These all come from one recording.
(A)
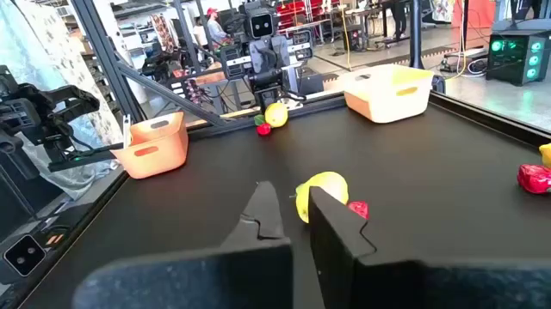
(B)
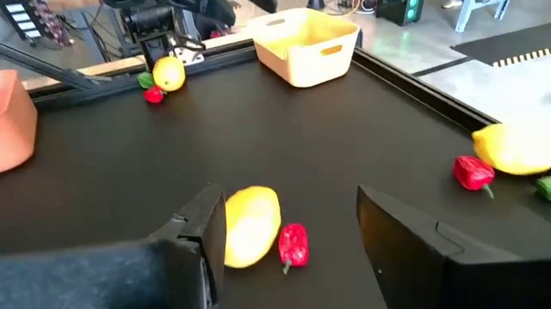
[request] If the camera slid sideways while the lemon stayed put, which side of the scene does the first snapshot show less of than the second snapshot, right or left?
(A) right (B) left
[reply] A
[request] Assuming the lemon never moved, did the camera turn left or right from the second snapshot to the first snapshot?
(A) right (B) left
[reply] B
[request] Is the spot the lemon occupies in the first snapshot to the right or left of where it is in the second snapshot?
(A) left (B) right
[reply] B
